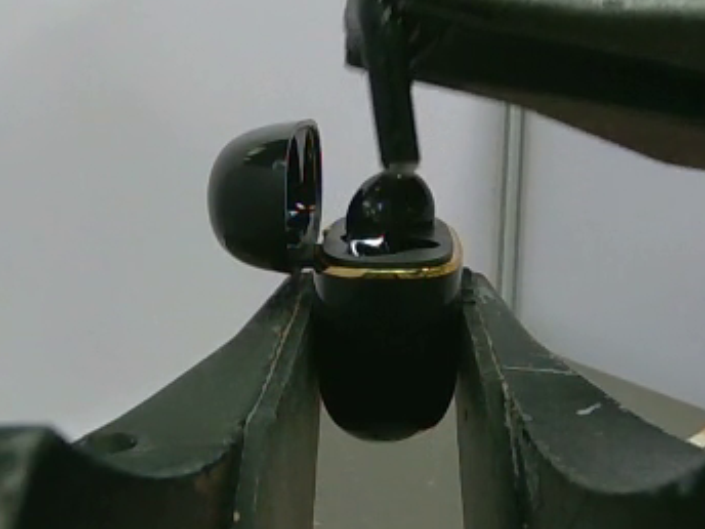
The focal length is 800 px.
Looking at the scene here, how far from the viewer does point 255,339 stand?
0.112 meters

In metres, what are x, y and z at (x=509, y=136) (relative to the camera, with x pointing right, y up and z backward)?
(0.205, 0.167, -1.027)

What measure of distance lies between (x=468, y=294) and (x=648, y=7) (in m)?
0.053

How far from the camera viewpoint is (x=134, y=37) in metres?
0.714

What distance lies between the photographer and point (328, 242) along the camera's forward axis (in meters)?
0.120

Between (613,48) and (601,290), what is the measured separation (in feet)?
2.982

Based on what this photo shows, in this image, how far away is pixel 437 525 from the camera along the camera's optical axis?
0.630 meters

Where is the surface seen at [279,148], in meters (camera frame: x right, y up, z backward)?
(-0.010, 0.017, -0.113)

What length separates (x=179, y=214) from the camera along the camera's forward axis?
0.783 m

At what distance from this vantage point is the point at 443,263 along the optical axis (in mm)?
115

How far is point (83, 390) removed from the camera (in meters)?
0.764

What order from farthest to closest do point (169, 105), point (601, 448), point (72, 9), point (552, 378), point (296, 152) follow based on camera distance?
point (169, 105) > point (72, 9) > point (296, 152) > point (552, 378) > point (601, 448)

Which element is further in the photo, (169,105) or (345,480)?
(169,105)

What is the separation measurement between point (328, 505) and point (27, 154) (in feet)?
1.261

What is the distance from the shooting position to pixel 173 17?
0.731 meters

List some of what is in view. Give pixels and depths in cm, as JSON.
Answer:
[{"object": "small black wireless earbud", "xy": [392, 204], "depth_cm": 12.0}]

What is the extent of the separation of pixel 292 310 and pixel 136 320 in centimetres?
68.5

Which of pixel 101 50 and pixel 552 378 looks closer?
pixel 552 378
